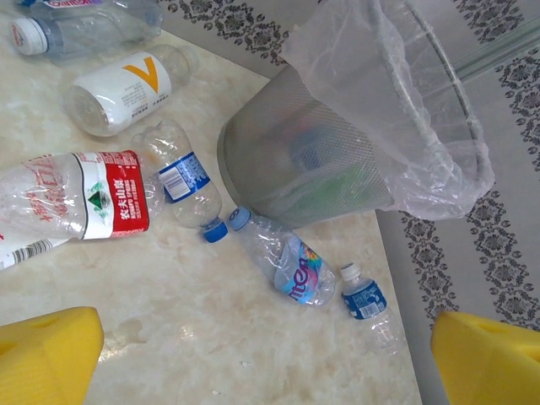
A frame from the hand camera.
Q1. A graduated filter darkens the photo progressively toward its bottom edge. Which of the white-labelled bottle at column 111, row 97 or the blue cap at column 240, row 215 gets darkened more?
A1. the blue cap

Q2. Suppose the image is mirrored so that its top and bottom trade places. Is the white-labelled bottle at column 111, row 97 then on the right or left side?
A2. left

Q3. To centre the white-labelled bottle at column 111, row 97 in a zoomed-in view, which direction should the image itself be dragged, right or left?
A3. right

Q4. Which of the white-labelled bottle at column 111, row 97 or the blue cap at column 240, row 215 sits with a smaller gap to the image's lower border?
A4. the blue cap

